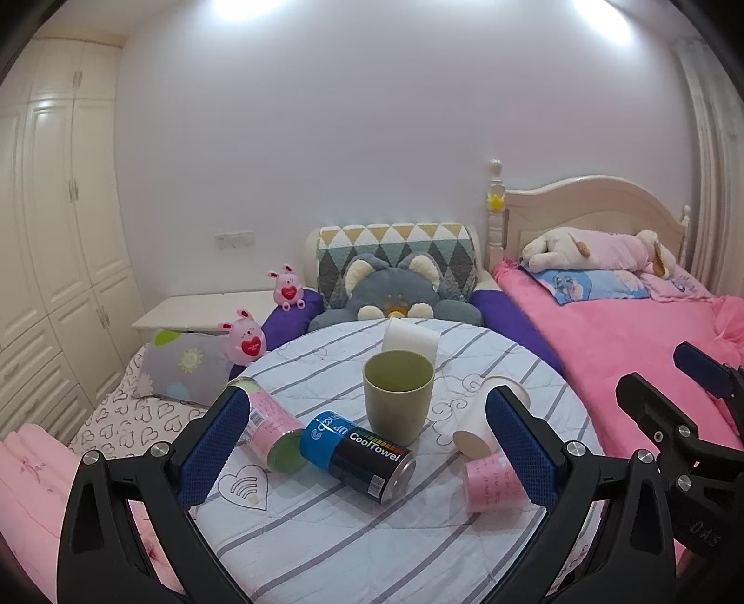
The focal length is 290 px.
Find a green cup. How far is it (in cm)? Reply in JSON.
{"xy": [399, 378], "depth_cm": 33.6}
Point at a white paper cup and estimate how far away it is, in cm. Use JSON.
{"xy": [404, 334], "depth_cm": 44.8}
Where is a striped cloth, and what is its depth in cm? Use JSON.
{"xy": [308, 540], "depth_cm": 20.3}
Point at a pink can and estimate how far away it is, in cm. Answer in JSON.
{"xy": [272, 433], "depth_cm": 26.7}
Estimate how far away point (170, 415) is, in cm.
87.1
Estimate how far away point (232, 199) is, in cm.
126.4
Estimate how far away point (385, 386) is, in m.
0.337
